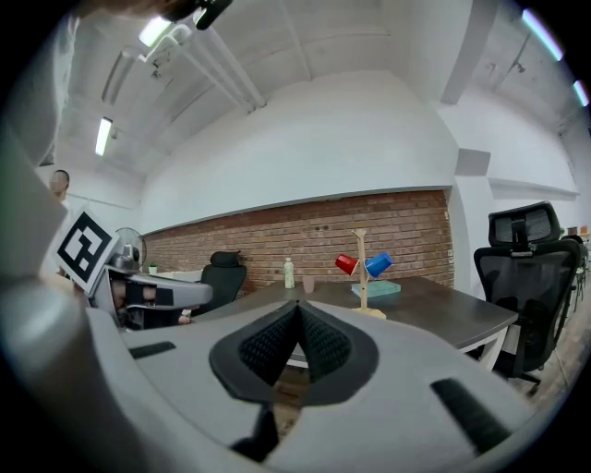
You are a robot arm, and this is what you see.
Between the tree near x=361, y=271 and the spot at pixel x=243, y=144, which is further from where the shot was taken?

The farther one is the spot at pixel x=243, y=144.

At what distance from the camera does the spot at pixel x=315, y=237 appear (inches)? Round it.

About 45 inches.

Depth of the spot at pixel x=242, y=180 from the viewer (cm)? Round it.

Roughly 130 centimeters from the viewpoint.

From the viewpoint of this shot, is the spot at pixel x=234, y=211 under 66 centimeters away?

No

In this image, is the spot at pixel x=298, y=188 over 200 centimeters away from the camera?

No

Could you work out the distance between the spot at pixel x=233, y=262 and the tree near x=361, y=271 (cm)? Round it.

I get 109 centimeters.

